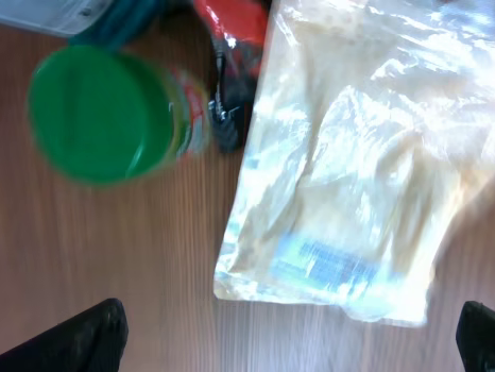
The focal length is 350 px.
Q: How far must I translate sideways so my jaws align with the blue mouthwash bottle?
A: Probably 12.9 cm left.
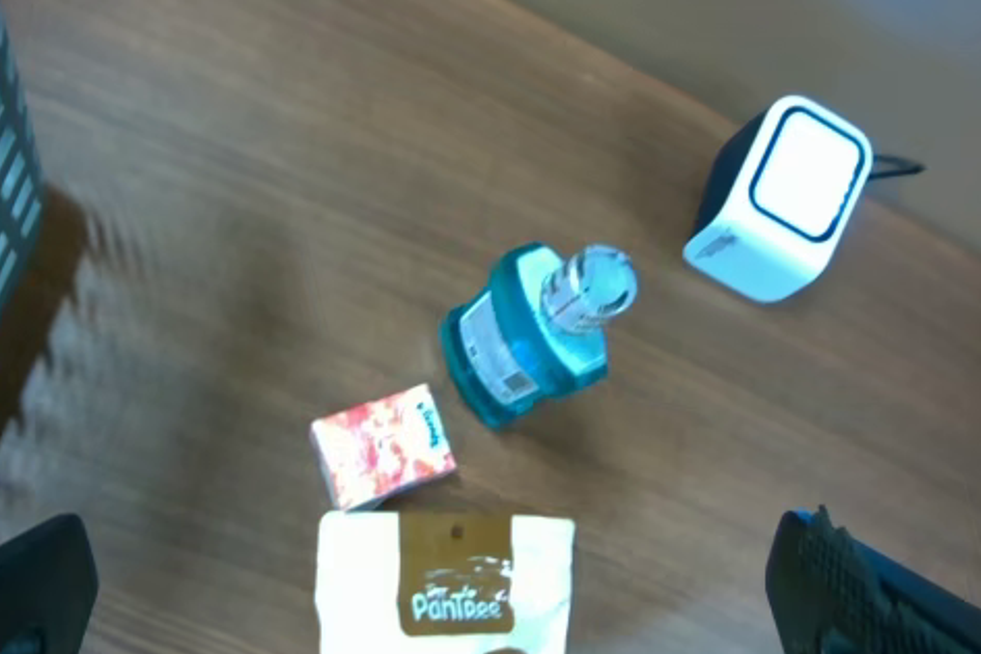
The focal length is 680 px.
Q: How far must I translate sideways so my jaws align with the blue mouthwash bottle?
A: Probably 4.3 cm right.
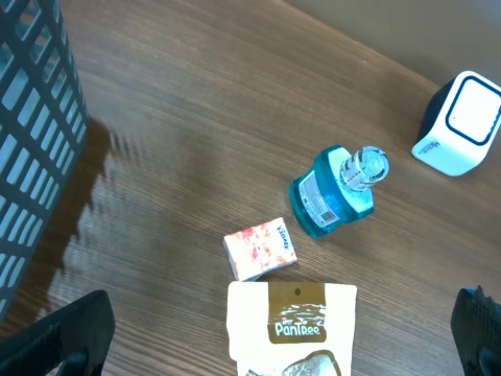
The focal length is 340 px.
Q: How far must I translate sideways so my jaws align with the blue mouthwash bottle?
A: Probably 4.3 cm right.
